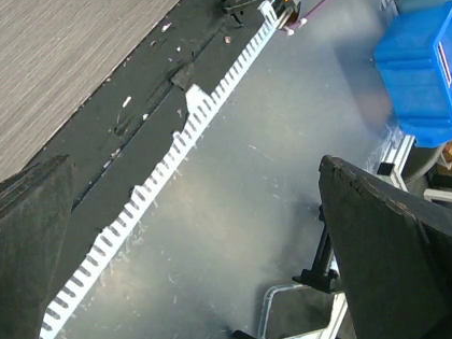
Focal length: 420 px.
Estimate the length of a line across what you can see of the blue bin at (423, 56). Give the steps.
Actual size: about 25.0 cm
Edge pixels: (411, 12), (450, 140)
Apparent size = sqrt((450 - 411)^2 + (140 - 12)^2) = 134 px
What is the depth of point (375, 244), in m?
0.103
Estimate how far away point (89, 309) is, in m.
0.399
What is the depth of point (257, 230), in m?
0.560
